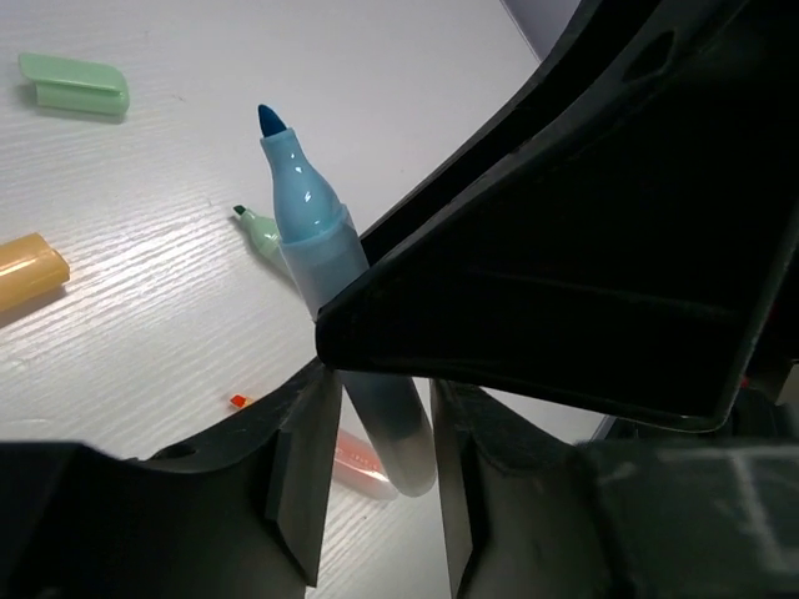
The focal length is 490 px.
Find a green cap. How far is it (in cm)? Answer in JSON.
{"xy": [68, 84], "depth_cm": 23.1}
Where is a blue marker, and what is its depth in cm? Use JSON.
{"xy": [320, 243], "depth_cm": 10.1}
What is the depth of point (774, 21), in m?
0.066
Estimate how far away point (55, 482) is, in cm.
3.4
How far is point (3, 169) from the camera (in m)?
0.218
